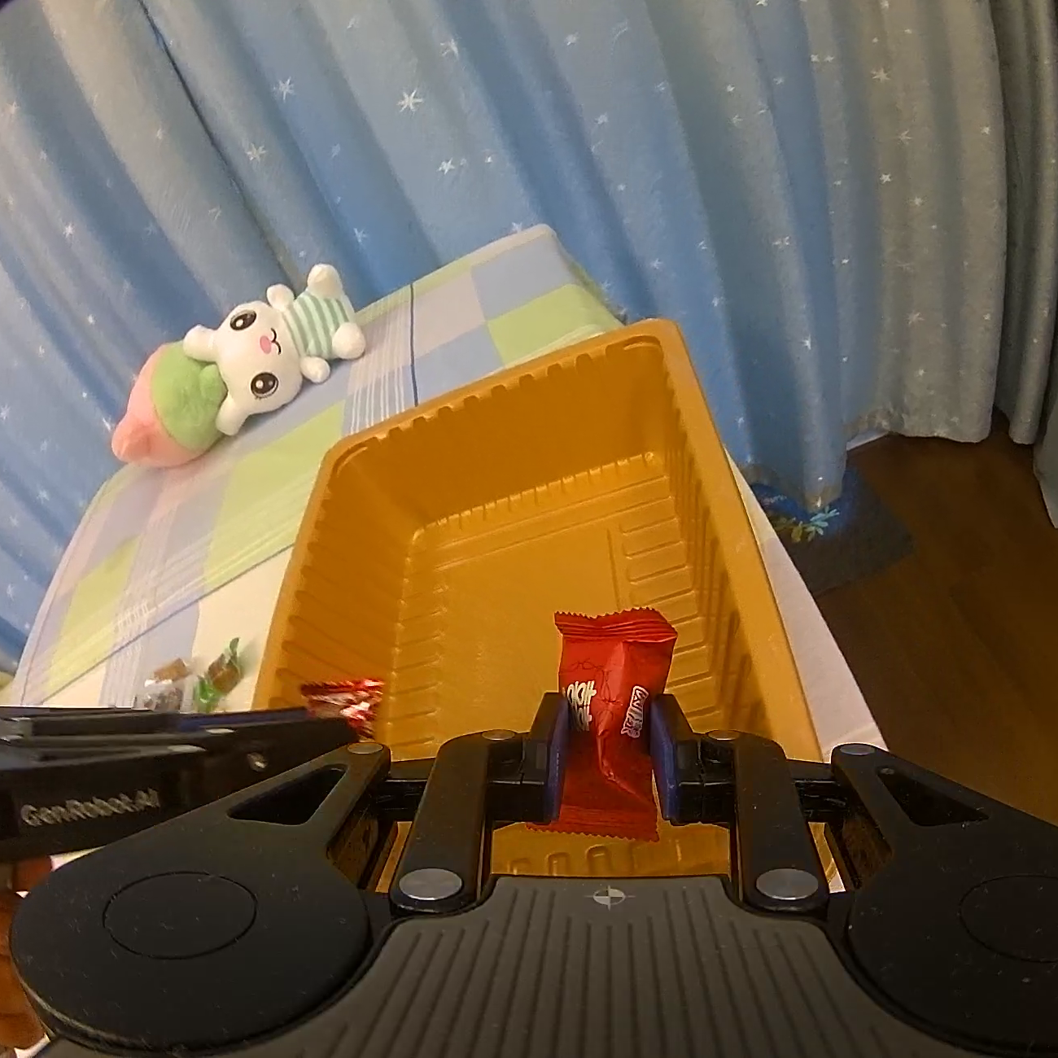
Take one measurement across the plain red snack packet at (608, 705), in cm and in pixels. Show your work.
Physical span ≈ 5.5 cm
Edge pixels: (594, 835), (619, 611)
Apparent span = sqrt((619 - 594)^2 + (835 - 611)^2) = 225 px
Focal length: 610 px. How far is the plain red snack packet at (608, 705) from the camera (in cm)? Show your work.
Distance = focal length * physical span / apparent span = 610 * 5.5 / 225 = 14.9 cm
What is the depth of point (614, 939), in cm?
4.9
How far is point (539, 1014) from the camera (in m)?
0.040
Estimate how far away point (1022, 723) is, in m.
0.821
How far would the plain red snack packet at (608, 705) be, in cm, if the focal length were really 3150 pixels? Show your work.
Distance = focal length * physical span / apparent span = 3150 * 5.5 / 225 = 77.0 cm
